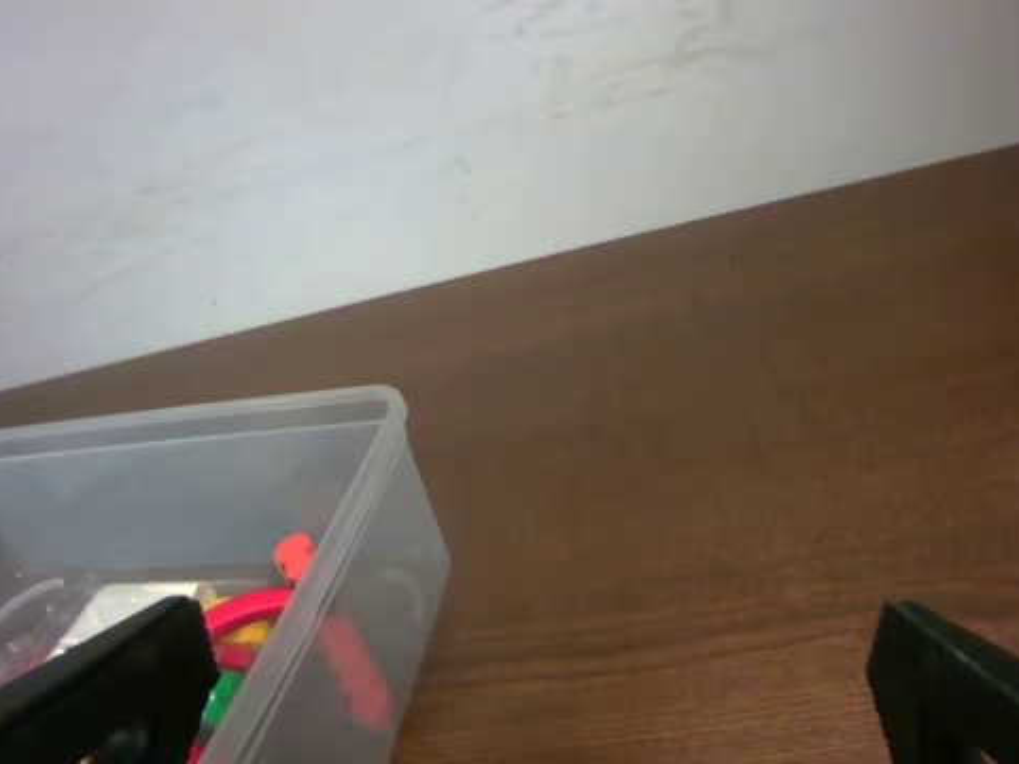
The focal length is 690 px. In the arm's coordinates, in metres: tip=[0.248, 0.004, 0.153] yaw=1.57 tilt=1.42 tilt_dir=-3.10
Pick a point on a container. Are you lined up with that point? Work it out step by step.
Container: pixel (139, 444)
Going straight down, the gripper lands: below the picture
Offset right in the picture ≈ -0.223 m
Offset up in the picture ≈ 0.202 m
Picture right, in the arm's axes = (cos(yaw), sin(yaw)) = (cos(1.57), sin(1.57)) = (0.001, 1.000)
Picture up, in the arm's axes = (-sin(yaw), cos(yaw)) = (-1.000, 0.001)
Move = offset right × picture right + offset up × picture up = -0.223 × (0.001, 1.000) + 0.202 × (-1.000, 0.001) = (-0.202, -0.223) m
Target = tip + move = (0.248, 0.004) + (-0.202, -0.223) = (0.046, -0.219) m
Distance to move = √((-0.202)² + (-0.223)²) = 0.301 m
Lined up (within 0.02 m)? 0.301 ≥ 0.02, so no
